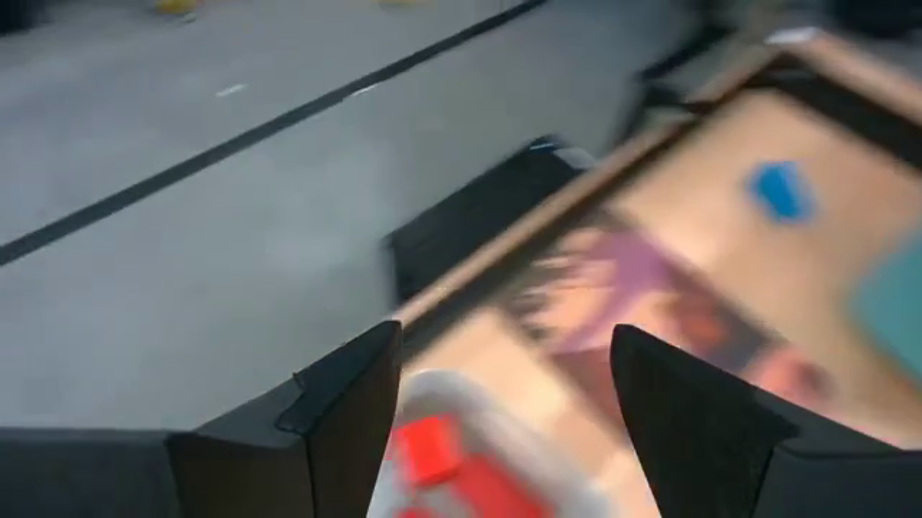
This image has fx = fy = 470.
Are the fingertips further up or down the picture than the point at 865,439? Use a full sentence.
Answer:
The fingertips are further up in the picture.
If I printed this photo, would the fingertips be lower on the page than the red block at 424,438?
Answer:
No.
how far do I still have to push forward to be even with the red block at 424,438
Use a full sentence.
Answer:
The fingertips would draw level with the red block at 424,438 after a forward move of 122 mm.
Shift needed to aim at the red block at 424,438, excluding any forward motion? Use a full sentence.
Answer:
To line the gripper up with the red block at 424,438, it should move 34 mm to the left and 132 mm down.
